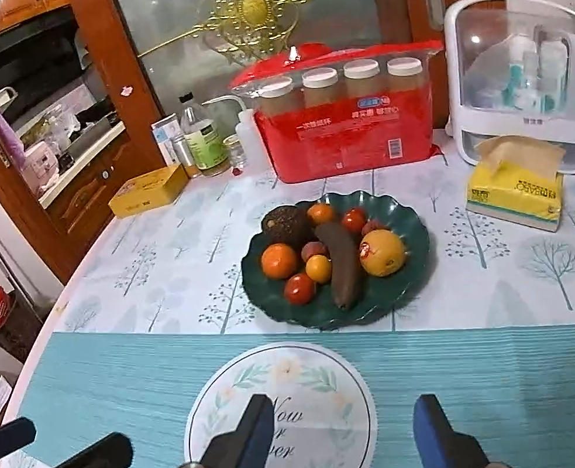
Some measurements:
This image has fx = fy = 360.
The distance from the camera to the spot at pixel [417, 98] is 0.52 m.
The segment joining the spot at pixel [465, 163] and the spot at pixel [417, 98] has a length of 0.15 m.
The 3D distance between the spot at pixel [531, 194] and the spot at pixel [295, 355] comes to 0.36 m.
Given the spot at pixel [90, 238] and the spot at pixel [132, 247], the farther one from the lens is the spot at pixel [90, 238].
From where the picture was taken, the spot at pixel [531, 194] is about 0.39 m away.
